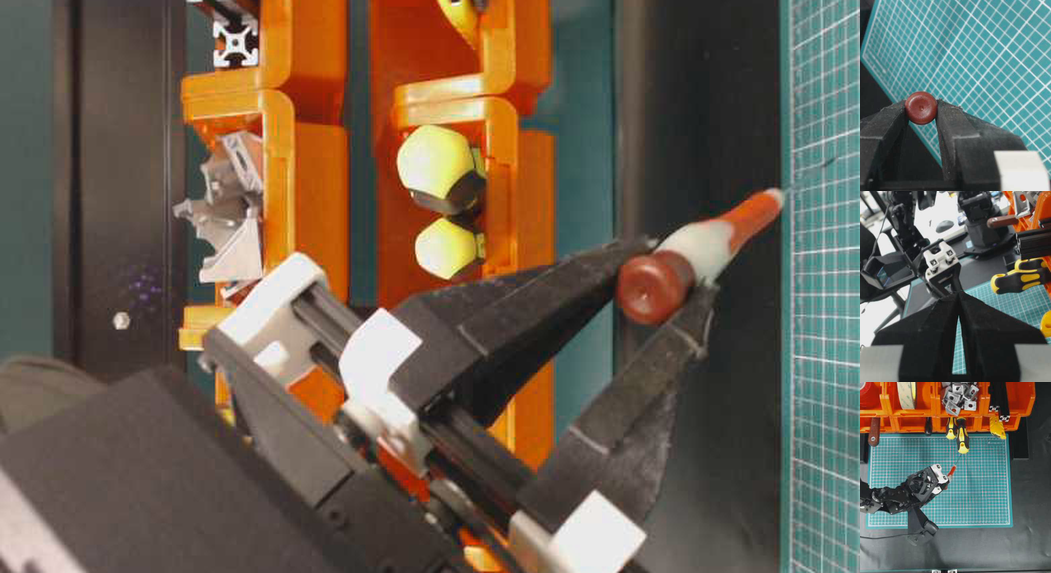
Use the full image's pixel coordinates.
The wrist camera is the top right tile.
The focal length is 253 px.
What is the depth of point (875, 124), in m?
0.10
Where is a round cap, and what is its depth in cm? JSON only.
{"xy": [921, 108], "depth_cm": 14.0}
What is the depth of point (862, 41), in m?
0.42
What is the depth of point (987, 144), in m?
0.07
